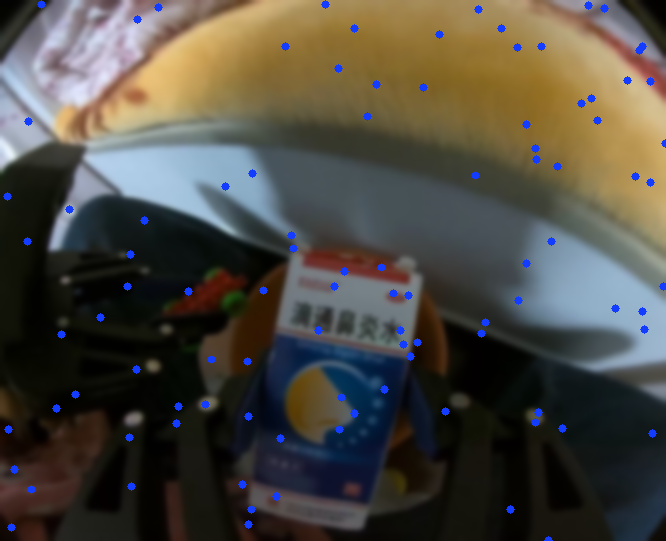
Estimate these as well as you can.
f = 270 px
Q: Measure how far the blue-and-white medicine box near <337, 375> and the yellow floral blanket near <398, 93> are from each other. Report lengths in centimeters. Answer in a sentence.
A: My estimate is 11.5 centimeters.
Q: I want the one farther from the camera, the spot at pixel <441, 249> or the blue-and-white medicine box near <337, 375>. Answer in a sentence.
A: The spot at pixel <441, 249> is more distant.
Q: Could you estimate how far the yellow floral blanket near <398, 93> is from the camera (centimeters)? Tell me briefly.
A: Somewhere near 9.1 centimeters.
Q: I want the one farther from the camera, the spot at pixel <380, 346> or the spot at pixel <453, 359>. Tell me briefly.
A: The spot at pixel <453, 359>.
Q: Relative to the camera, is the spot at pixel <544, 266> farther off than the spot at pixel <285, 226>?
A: no
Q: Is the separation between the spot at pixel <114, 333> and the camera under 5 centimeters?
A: no
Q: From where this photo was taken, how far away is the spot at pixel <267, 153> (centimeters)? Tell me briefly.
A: Estimated at 22.6 centimeters.
